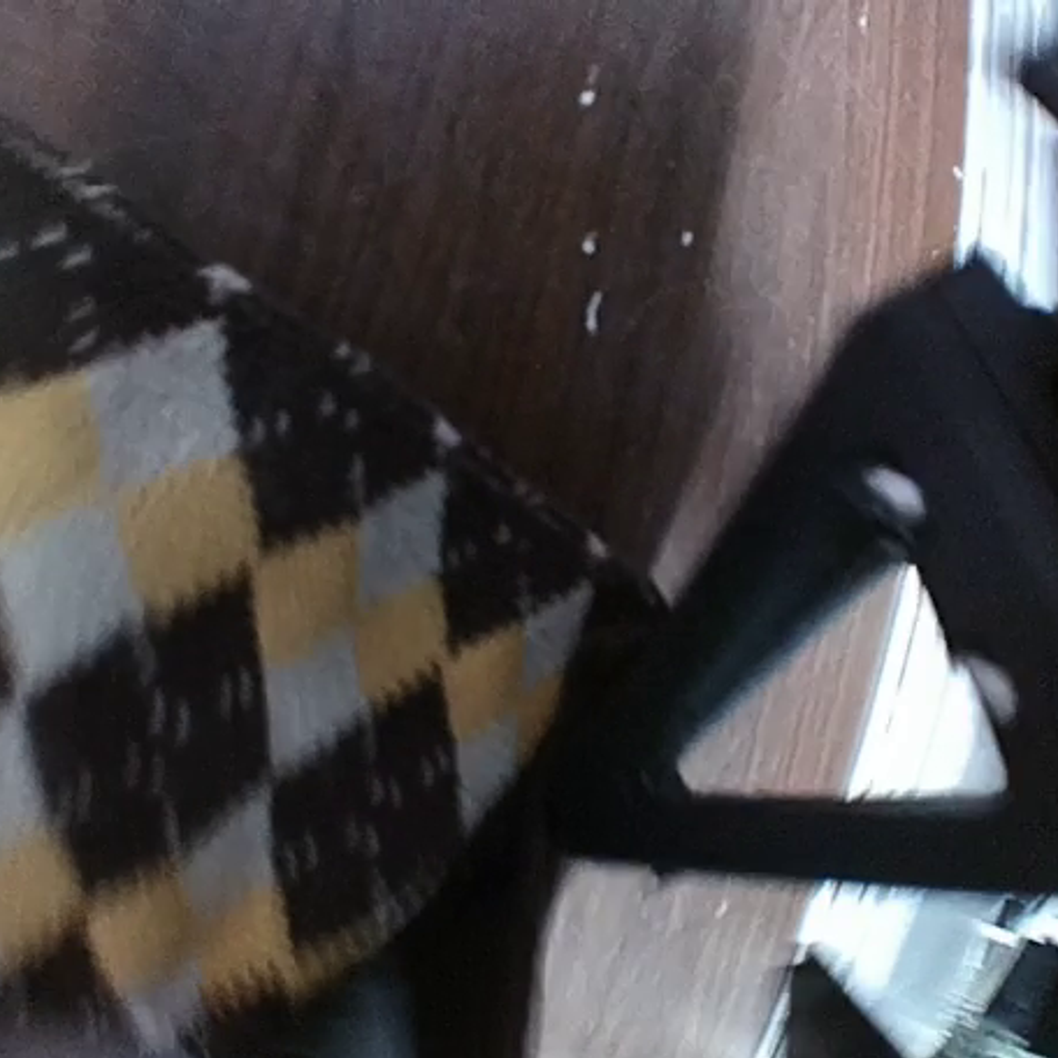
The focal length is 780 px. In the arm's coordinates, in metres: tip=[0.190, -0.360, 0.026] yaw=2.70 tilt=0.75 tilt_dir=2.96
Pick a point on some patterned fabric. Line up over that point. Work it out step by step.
Patterned fabric: at (196, 643)
Spot straight below the gripper: (486, 910)
Offset right in the picture ≈ -0.036 m
Offset up in the picture ≈ 0.052 m
Picture right, in the arm's axes = (cos(yaw), sin(yaw)) = (cos(2.70), sin(2.70)) = (-0.904, 0.427)
Picture up, in the arm's axes = (-sin(yaw), cos(yaw)) = (-0.427, -0.904)
Move = offset right × picture right + offset up × picture up = -0.036 × (-0.904, 0.427) + 0.052 × (-0.427, -0.904) = (0.010, -0.062) m
Goal = tip + move = (0.190, -0.360) + (0.010, -0.062) = (0.200, -0.422) m
Length of the move = √(0.010² + (-0.062)²) = 0.063 m
Lined up to begin with (within 0.02 m)? 0.063 ≥ 0.02, so no
